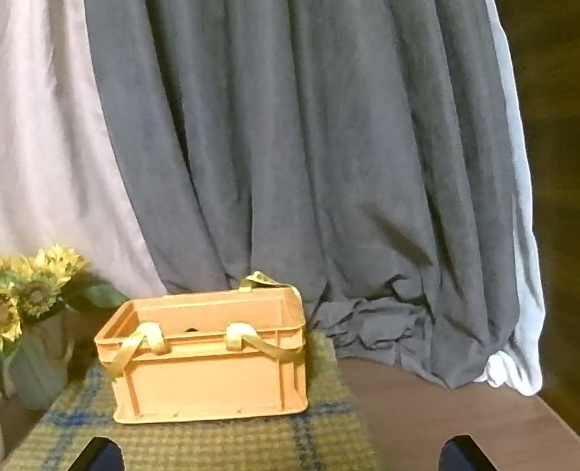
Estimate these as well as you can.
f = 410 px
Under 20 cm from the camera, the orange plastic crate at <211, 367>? no
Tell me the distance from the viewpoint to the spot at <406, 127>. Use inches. 23.7 in
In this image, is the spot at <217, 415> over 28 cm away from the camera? yes
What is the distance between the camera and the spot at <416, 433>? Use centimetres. 48.7 cm
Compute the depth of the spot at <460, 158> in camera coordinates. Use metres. 0.541 m
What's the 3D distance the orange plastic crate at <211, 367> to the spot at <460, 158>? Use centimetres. 45.2 cm
